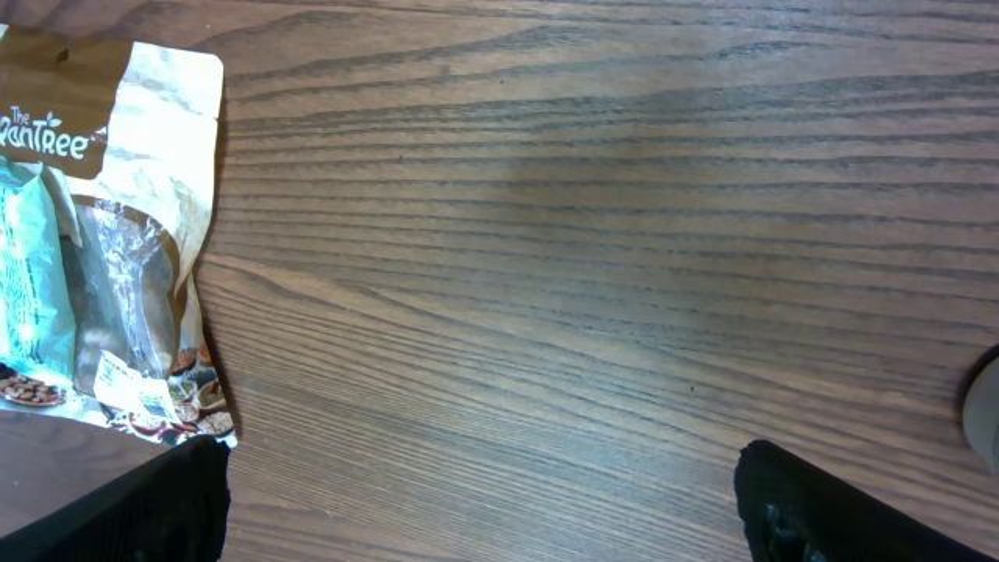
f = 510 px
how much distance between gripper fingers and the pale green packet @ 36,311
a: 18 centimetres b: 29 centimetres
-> b: 29 centimetres
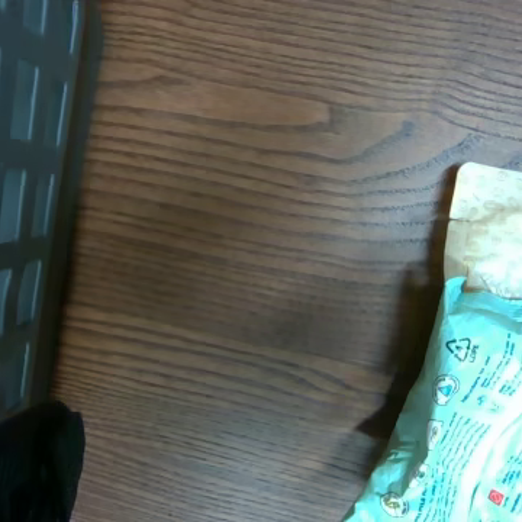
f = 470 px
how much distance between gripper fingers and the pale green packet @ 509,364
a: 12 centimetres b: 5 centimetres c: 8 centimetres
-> a: 12 centimetres
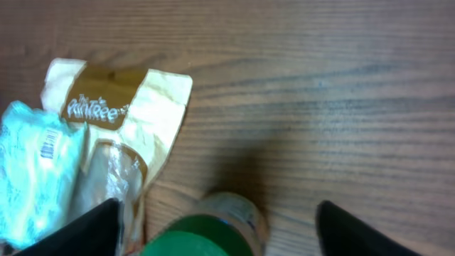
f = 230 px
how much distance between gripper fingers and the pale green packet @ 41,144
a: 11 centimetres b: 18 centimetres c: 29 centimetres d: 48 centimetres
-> b: 18 centimetres
